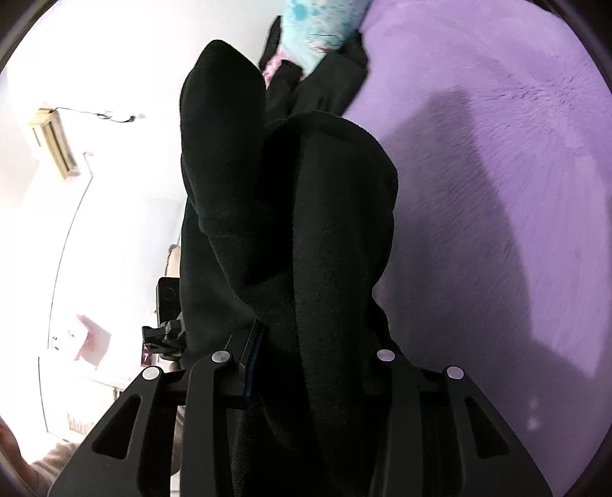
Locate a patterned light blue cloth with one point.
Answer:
(317, 30)

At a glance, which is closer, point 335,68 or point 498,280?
point 498,280

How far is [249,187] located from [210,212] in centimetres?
1.9

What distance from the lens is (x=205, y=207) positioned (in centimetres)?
9.1

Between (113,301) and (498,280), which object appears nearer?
(498,280)

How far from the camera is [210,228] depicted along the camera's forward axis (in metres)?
0.093

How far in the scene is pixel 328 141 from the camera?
94mm

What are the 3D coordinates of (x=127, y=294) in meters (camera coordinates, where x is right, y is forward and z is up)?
(-1.428, 1.540, -0.309)

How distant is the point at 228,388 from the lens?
0.217ft

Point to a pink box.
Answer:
[91,340]

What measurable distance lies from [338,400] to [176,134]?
166.5 centimetres

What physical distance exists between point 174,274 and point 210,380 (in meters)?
1.839

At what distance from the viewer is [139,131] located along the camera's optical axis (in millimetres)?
1156

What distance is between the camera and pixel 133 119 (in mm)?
1034

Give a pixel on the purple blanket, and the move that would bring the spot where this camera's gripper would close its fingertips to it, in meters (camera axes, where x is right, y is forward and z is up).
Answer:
(497,190), offset (0.118, -0.026, 0.076)

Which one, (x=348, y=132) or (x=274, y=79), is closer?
(x=348, y=132)

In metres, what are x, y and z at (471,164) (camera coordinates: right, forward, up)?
(0.117, 0.124, 0.063)

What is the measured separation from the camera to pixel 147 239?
5.661 feet

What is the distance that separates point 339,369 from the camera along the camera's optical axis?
71 millimetres

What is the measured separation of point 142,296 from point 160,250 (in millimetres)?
424
